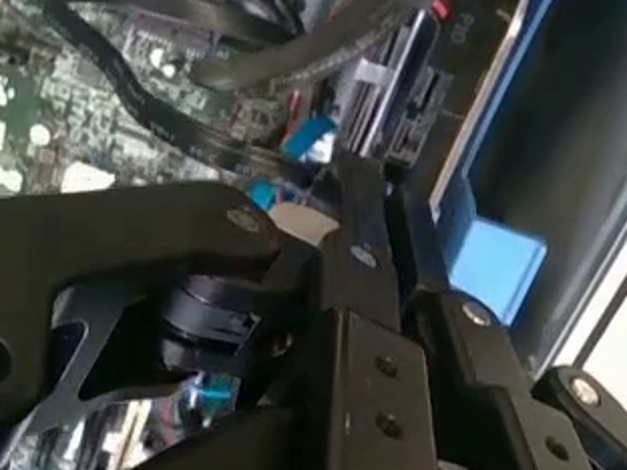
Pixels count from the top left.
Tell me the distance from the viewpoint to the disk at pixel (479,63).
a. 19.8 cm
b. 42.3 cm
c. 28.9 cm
a.
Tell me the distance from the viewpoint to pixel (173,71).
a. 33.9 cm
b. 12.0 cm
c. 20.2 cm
a.
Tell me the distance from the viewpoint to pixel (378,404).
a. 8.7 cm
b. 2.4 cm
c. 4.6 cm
a.
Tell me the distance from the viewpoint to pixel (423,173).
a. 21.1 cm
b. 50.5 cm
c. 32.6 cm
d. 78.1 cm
a.
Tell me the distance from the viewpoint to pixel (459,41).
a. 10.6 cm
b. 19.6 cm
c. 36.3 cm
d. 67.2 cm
b.
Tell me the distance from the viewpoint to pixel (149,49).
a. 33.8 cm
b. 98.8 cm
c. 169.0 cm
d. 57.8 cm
a.
